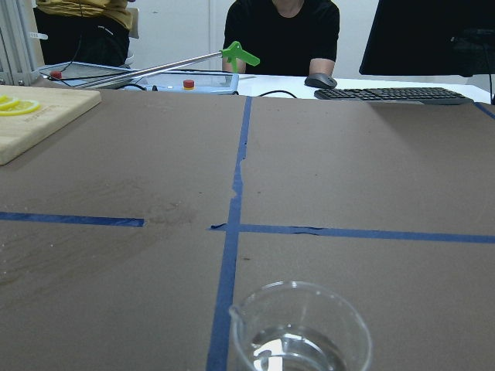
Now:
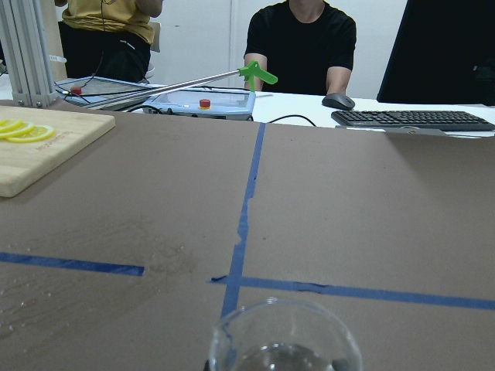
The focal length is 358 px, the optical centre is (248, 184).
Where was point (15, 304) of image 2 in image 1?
[18, 254]
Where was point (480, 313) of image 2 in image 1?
[466, 246]
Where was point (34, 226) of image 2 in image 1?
[29, 188]
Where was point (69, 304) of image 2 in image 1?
[72, 252]
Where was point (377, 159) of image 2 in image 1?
[362, 124]
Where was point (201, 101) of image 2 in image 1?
[185, 82]
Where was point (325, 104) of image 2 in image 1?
[307, 84]
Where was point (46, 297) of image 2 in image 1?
[48, 248]
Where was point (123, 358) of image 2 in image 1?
[131, 294]
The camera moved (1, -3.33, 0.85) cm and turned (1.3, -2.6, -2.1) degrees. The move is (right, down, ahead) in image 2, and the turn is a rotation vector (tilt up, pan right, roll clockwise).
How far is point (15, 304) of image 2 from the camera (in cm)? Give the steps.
Same point in image 1: (18, 254)
Lens distortion: small
With the camera's turn undone = (18, 254) rotated by (-1.3, 2.6, 2.1) degrees = (37, 252)
Shift in y = 252 - 304 = -52 px
Pixels from centre = 252 - 184 = 68 px
Depth = (focal length × move down - pixels from centre × move ahead) / shift = (358 × (-3.33) - 68 × 0.85) / (-52) = (-1192.14 - 57.8) / (-52) = -1249.94 / (-52) = 24.0 cm
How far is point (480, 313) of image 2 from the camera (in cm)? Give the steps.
Same point in image 1: (466, 246)
Lens distortion: small
With the camera's turn undone = (466, 246) rotated by (-1.3, 2.6, 2.1) degrees = (487, 265)
Shift in y = 265 - 313 = -48 px
Pixels from centre = 265 - 184 = 81 px
Depth = (focal length × move down - pixels from centre × move ahead) / shift = (358 × (-3.33) - 81 × 0.85) / (-48) = (-1192.14 - 68.85) / (-48) = -1260.99 / (-48) = 26.3 cm
